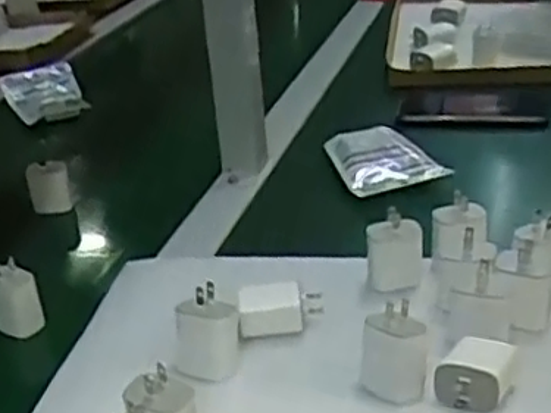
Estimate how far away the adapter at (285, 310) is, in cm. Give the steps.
Edge pixels: (238, 312), (322, 304)
True span ≈ 6.3 cm
Span in the image = √((322 - 238)² + (312 - 304)²) = 84 px
Focal length ≈ 860 px
Depth = focal length × true span / span in the image = 860 × 6.3 / 84 = 64.5 cm
